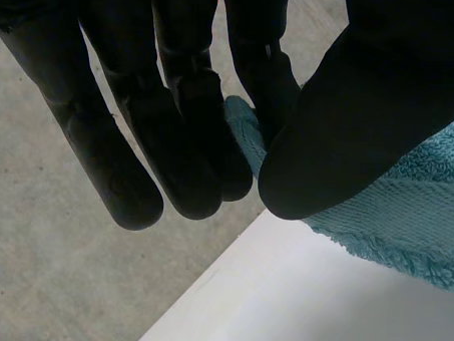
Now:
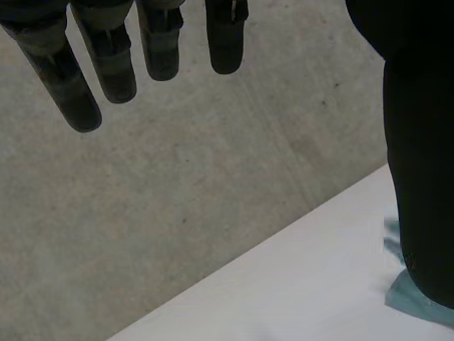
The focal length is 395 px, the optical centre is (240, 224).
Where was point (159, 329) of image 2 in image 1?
[220, 288]
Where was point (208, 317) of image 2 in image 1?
[287, 249]
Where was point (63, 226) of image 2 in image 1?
[59, 188]
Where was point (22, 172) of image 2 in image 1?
out of view
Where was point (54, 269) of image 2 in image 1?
[64, 247]
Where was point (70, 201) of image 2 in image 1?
[59, 152]
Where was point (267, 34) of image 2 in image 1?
out of view
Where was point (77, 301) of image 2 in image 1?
[105, 282]
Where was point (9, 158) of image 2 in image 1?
out of view
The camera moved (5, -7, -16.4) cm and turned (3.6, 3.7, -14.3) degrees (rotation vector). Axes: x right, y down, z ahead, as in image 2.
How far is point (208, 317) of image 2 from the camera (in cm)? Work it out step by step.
In image 1: (287, 249)
Lens distortion: small
Without the rotation = (287, 249) rotated by (-3.6, -3.7, 14.3) degrees = (251, 281)
Parallax in x = 251 - 208 = 43 px
Pixels from centre = 251 - 240 = 11 px
Depth = (focal length * move right - pixels from centre * move ahead) / parallax = (395 * 5 - 11 * (-16.4)) / 43 = (1975 - (-180.4)) / 43 = 2155.4 / 43 = 50.1 cm
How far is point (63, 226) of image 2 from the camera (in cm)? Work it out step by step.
In image 1: (59, 188)
Lens distortion: small
Without the rotation = (59, 188) rotated by (-3.6, -3.7, 14.3) degrees = (41, 164)
Parallax in y = 164 - 226 = -62 px
Pixels from centre = 164 - 224 = -60 px
Depth = (focal length * move down - pixels from centre * move ahead) / parallax = (395 * (-7) - (-60) * (-16.4)) / (-62) = (-2765 - 984) / (-62) = -3749 / (-62) = 60.5 cm
